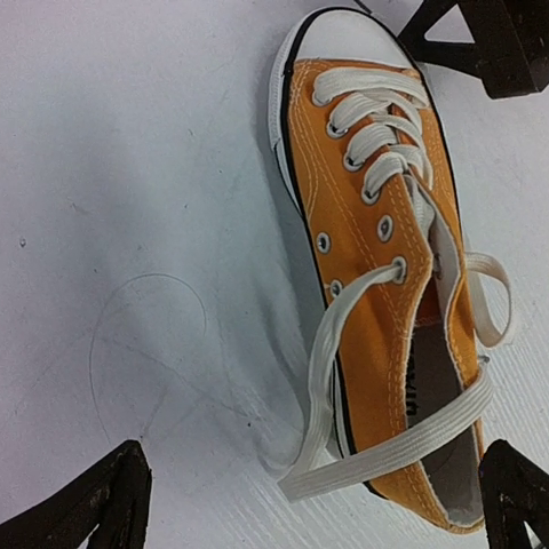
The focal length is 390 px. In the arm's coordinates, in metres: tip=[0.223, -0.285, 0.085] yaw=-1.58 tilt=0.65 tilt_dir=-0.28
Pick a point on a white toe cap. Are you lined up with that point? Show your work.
White toe cap: at (344, 34)
Spot straight below the gripper: (283, 407)
Error right in the picture ~ 0.020 m
Error up in the picture ~ 0.172 m
Picture right, in the arm's axes = (cos(yaw), sin(yaw)) = (cos(-1.58), sin(-1.58)) = (-0.009, -1.000)
Picture up, in the arm's axes = (-sin(yaw), cos(yaw)) = (1.000, -0.009)
Move = error right * picture right + error up * picture up = 0.020 * (-0.009, -1.000) + 0.172 * (1.000, -0.009) = (0.172, -0.022) m
Target = tip + move = (0.223, -0.285) + (0.172, -0.022) = (0.395, -0.307) m
Distance to move = sqrt(0.172**2 + (-0.022)**2) = 0.173 m
Lined up (within 0.02 m)? 0.173 >= 0.02, so no
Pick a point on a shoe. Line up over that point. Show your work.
Shoe: at (400, 388)
Spot straight below the gripper: (283, 407)
Error right in the picture ~ 0.033 m
Error up in the picture ~ 0.016 m
Picture right, in the arm's axes = (cos(yaw), sin(yaw)) = (cos(-1.58), sin(-1.58)) = (-0.009, -1.000)
Picture up, in the arm's axes = (-sin(yaw), cos(yaw)) = (1.000, -0.009)
Move = error right * picture right + error up * picture up = 0.033 * (-0.009, -1.000) + 0.016 * (1.000, -0.009) = (0.016, -0.033) m
Target = tip + move = (0.223, -0.285) + (0.016, -0.033) = (0.239, -0.318) m
Distance to move = sqrt(0.016**2 + (-0.033)**2) = 0.037 m
Lined up already (within 0.02 m)? 0.037 >= 0.02, so no
